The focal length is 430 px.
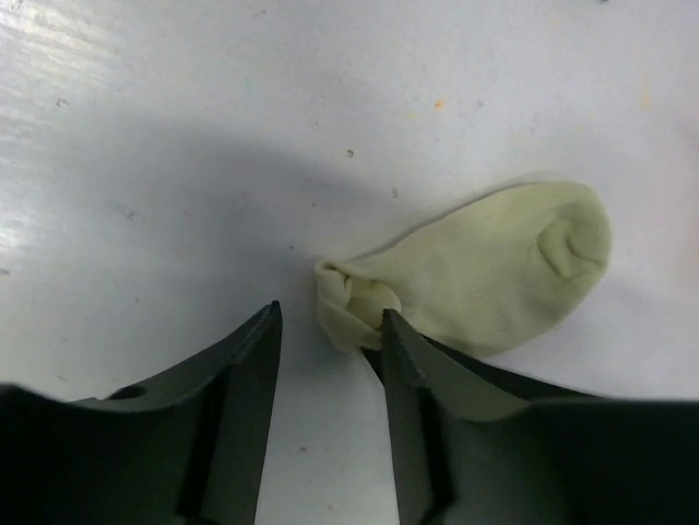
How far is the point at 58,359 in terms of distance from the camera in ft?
0.426

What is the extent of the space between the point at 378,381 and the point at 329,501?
6.5 centimetres

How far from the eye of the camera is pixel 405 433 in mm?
79

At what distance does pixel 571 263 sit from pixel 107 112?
0.211 m

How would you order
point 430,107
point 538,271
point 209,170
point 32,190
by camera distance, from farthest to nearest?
point 538,271, point 430,107, point 209,170, point 32,190

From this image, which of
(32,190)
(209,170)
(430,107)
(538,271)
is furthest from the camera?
(538,271)

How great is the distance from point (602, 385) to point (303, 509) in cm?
22.9

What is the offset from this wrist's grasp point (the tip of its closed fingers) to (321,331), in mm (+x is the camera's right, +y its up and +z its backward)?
(-5, -9, -24)

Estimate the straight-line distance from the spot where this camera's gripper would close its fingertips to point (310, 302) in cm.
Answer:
2.0

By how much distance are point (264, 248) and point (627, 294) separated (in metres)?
0.252

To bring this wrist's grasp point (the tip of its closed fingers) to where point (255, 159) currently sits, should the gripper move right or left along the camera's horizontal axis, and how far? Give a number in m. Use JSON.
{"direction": "left", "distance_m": 0.025}

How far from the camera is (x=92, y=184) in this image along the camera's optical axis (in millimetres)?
121

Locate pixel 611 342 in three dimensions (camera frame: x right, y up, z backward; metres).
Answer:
(0.180, -0.053, -0.289)

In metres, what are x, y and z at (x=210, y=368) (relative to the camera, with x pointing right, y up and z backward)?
(-0.029, -0.021, -0.089)

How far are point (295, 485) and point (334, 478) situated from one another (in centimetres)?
2.0

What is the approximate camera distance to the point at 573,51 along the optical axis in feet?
0.639

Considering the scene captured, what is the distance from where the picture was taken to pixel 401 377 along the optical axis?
86 millimetres

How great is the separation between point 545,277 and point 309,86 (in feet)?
0.488

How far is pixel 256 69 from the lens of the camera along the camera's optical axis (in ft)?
0.437

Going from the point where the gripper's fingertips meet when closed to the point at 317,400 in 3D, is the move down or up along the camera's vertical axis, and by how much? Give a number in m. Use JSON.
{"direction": "down", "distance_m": 0.040}

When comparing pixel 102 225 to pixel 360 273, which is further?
pixel 360 273

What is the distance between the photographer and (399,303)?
0.586ft

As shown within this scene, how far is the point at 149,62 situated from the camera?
11.9 cm

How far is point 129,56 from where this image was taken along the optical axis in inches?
4.60

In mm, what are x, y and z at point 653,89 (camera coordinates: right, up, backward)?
(167, 96, -231)

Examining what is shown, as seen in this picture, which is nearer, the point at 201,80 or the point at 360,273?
the point at 201,80

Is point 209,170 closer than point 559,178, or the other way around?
point 209,170
